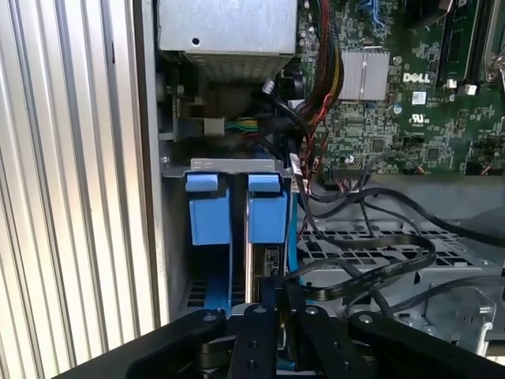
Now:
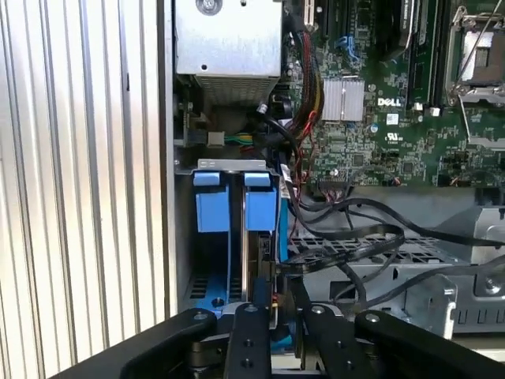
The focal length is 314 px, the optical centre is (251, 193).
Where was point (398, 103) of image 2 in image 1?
[426, 79]
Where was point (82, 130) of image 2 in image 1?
[63, 111]
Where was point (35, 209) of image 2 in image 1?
[17, 199]
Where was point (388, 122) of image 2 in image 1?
[414, 102]
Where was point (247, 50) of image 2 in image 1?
[251, 18]
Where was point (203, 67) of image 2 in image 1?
[195, 41]
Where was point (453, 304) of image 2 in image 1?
[489, 325]
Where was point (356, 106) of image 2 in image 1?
[378, 83]
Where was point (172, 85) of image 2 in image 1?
[154, 65]
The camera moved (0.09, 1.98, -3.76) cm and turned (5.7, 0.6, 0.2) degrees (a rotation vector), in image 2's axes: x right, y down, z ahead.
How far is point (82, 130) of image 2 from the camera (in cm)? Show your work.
Same point in image 1: (63, 111)
Lens distortion: small
Without the rotation = (63, 111) rotated by (-5.7, -0.6, -0.2) degrees = (62, 144)
Shift in x = 62 − 82 = -20 px
Pixels from centre = 62 − 251 = -189 px
Depth = (focal length × move right − pixels from centre × move ahead) ÷ shift = (314 × 0.09 − (-189) × (-3.76)) ÷ (-20) = (28.26 − 710.64) ÷ (-20) = -682.38 ÷ (-20) = 34.1 cm
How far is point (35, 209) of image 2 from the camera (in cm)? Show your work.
Same point in image 1: (17, 199)
Lens distortion: small
Without the rotation = (17, 199) rotated by (-5.7, -0.6, -0.2) degrees = (10, 231)
Shift in x = 10 − 35 = -25 px
Pixels from centre = 10 − 251 = -241 px
Depth = (focal length × move right − pixels from centre × move ahead) ÷ shift = (314 × 0.09 − (-241) × (-3.76)) ÷ (-25) = (28.26 − 906.16) ÷ (-25) = -877.9 ÷ (-25) = 35.1 cm
